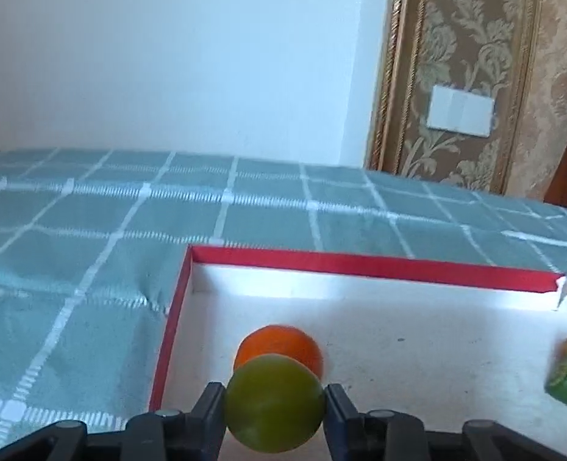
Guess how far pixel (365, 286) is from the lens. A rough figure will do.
13 inches, roughly.
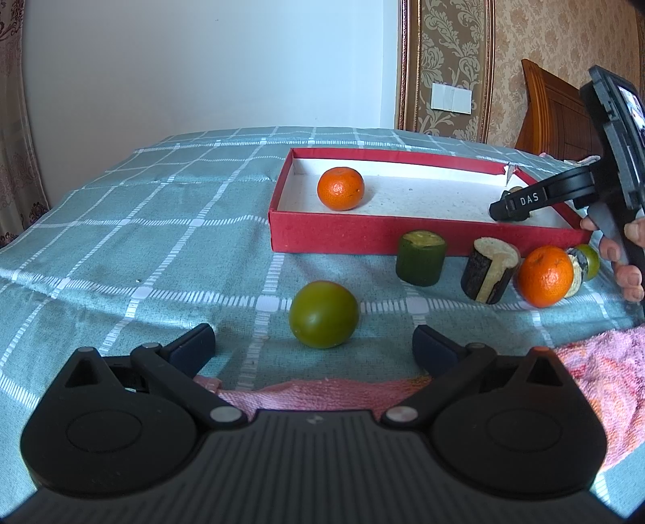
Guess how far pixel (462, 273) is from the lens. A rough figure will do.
8 inches, roughly.
